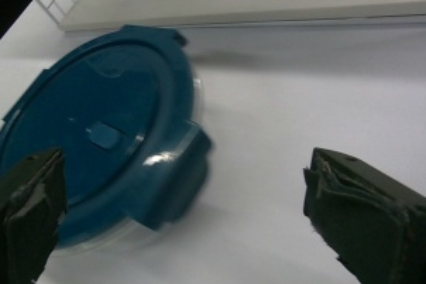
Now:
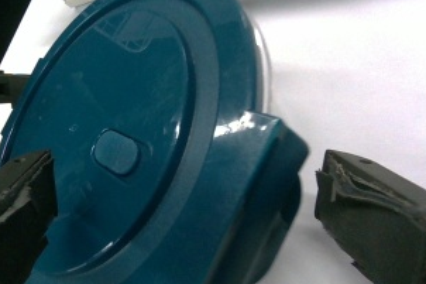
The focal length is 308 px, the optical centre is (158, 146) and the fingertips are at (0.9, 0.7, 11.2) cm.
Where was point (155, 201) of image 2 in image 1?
[127, 164]
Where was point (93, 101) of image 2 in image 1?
[87, 103]
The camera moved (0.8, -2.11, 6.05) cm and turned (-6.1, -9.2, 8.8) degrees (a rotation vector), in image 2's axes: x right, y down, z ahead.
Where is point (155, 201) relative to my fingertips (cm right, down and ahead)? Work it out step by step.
In image 1: (127, 164)
Lens distortion: small
Without the rotation = (127, 164) rotated by (6.1, 9.2, -8.8) degrees = (177, 132)
Shift in y = 132 - 201 = -69 px
Pixels from centre = 132 - 146 = -14 px
Depth = (focal length × move down - pixels from centre × move ahead) / shift = (308 × (-2.11) - (-14) × 6.05) / (-69) = (-649.88 - (-84.7)) / (-69) = -565.18 / (-69) = 8.2 cm
Right of the camera = (x - centre x) × depth / focal length = (155 - 158) × 8.2 / 308 = -0.1 cm
Down from the camera = (y - centre y) × depth / focal length = (201 - 146) × 8.2 / 308 = 1.5 cm
Offset = (right, down, depth) - fingertips = (-0.1, 1.5, 8.2) - (0.9, 0.7, 11.2) = (-1.0, 0.8, -3.0) cm
Between the fingers? maybe
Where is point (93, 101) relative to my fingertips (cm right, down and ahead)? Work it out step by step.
In image 1: (87, 103)
Lens distortion: small
Without the rotation = (87, 103) rotated by (6.1, 9.2, -8.8) degrees = (128, 78)
Shift in x = 128 - 93 = 35 px
Pixels from centre = 128 - 158 = -30 px
Depth = (focal length × move right - pixels from centre × move ahead) / shift = (308 × 0.8 - (-30) × 6.05) / 35 = (246.4 - (-181.5)) / 35 = 427.9 / 35 = 12.2 cm
Right of the camera = (x - centre x) × depth / focal length = (93 - 158) × 12.2 / 308 = -2.6 cm
Down from the camera = (y - centre y) × depth / focal length = (101 - 146) × 12.2 / 308 = -1.8 cm
Offset = (right, down, depth) - fingertips = (-2.6, -1.8, 12.2) - (0.9, 0.7, 11.2) = (-3.5, -2.5, 1.0) cm
Between the fingers? no
